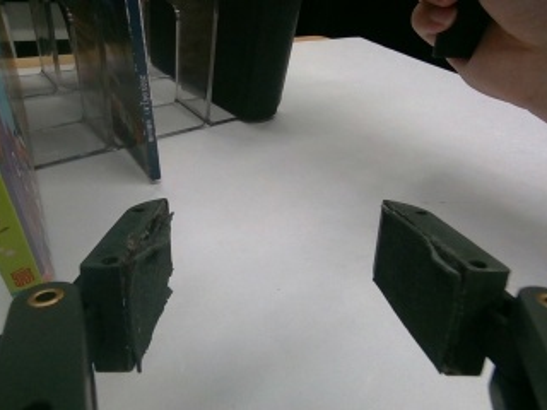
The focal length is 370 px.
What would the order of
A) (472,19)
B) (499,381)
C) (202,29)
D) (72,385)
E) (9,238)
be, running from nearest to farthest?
1. (72,385)
2. (499,381)
3. (9,238)
4. (472,19)
5. (202,29)

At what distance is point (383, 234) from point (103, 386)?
12.7 cm

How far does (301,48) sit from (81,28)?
1.299 feet

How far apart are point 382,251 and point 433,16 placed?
0.155 meters

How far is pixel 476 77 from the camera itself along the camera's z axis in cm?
22.1

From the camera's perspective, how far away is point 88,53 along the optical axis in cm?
25.2

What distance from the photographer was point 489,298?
7.4cm

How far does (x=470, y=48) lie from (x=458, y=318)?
0.184 meters

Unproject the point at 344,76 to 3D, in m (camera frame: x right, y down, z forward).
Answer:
(0.092, -0.171, 0.502)

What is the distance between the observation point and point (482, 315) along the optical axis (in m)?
0.075

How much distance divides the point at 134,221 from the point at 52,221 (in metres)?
0.153

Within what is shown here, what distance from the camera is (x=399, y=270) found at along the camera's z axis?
0.095m

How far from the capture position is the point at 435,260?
81 millimetres

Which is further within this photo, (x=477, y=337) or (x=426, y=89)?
(x=426, y=89)

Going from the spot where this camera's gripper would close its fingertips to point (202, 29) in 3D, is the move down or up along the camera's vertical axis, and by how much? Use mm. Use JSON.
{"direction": "up", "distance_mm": 149}

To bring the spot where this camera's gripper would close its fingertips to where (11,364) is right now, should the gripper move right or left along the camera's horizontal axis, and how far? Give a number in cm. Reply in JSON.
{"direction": "left", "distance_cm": 3.5}

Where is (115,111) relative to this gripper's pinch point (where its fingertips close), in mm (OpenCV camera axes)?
(-115, -76, 148)

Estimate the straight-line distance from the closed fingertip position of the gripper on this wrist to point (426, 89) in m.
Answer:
0.462

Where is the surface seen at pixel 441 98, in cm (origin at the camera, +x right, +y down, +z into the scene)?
(20.7, -13.3, 48.0)

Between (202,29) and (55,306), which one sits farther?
(202,29)

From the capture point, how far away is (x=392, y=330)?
0.642 ft

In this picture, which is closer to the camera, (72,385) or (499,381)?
(72,385)

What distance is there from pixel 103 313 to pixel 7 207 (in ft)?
0.177

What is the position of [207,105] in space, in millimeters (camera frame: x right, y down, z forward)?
(-60, -91, 332)

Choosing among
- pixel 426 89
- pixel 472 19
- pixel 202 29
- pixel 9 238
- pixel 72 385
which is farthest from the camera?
pixel 426 89

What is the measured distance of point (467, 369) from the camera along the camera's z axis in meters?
0.079

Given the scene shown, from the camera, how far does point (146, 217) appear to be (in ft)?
0.288
